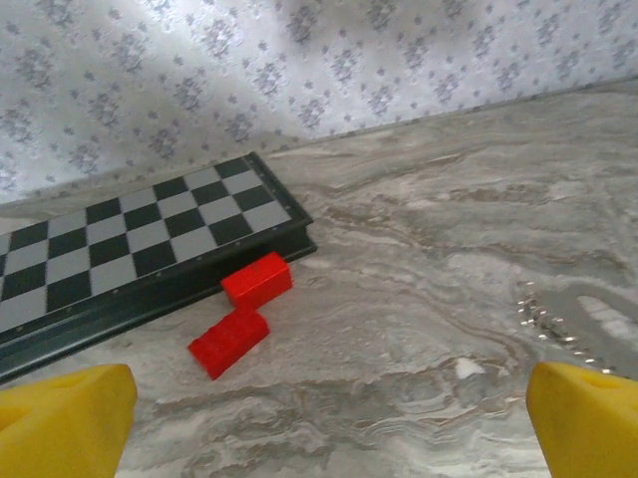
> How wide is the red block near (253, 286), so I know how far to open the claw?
1.5 inches.
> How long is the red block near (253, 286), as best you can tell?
2.5 inches.
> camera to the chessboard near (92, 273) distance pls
14.7 inches.
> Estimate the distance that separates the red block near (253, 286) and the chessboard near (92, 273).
6.3 inches.
